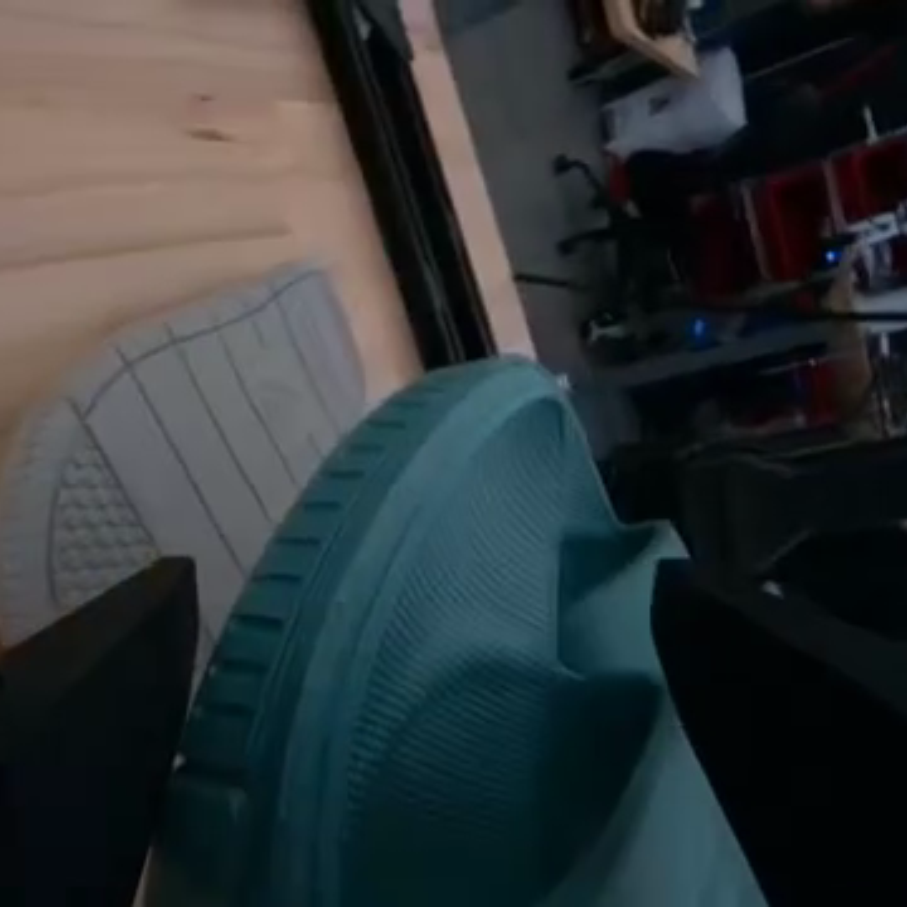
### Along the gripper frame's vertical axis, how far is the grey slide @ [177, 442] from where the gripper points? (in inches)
1.1in down

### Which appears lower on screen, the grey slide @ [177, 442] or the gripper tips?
the gripper tips

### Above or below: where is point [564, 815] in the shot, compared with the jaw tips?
below

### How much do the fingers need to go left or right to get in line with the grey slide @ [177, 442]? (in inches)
2.6in to the left

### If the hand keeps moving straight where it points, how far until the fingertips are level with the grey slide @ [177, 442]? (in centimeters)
15.0cm

